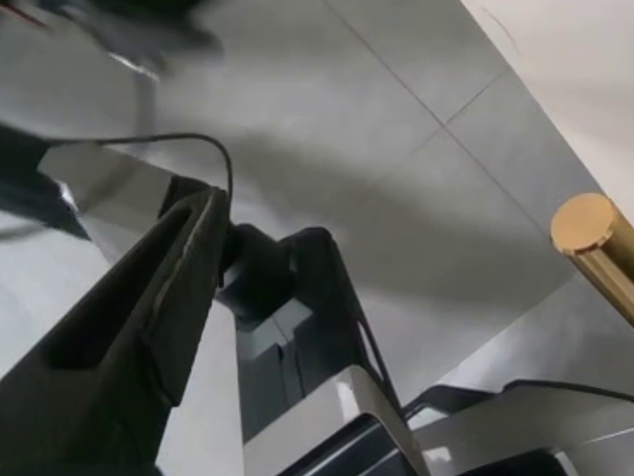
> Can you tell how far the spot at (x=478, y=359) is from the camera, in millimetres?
About 1021 millimetres.
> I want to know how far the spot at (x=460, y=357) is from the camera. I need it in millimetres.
About 1018 millimetres.
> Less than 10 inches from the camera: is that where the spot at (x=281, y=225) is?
No.
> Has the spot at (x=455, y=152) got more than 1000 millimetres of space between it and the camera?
No.
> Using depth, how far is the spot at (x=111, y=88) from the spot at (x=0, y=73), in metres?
About 0.099 metres.
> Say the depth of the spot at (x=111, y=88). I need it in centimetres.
About 62.0 centimetres.
